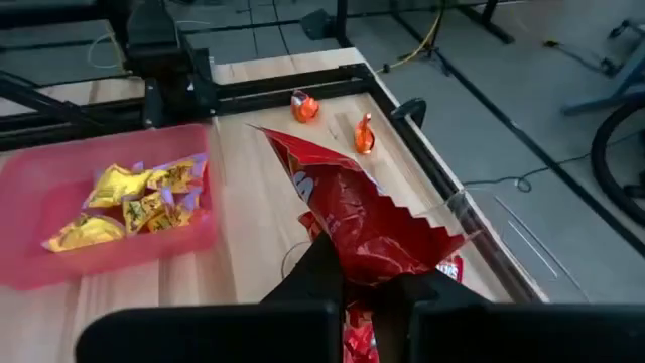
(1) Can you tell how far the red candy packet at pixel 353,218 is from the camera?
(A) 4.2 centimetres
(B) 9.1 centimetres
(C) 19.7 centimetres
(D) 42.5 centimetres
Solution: (B) 9.1 centimetres
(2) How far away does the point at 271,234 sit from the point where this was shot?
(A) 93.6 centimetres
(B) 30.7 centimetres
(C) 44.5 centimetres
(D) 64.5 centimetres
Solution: (C) 44.5 centimetres
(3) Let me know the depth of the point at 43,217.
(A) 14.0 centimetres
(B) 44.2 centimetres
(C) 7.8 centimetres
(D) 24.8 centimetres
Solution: (B) 44.2 centimetres
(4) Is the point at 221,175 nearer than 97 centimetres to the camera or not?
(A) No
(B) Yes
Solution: (B) Yes
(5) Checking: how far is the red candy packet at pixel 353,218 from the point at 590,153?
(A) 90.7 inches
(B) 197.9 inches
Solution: (A) 90.7 inches
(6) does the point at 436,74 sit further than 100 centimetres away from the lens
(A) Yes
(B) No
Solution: (A) Yes
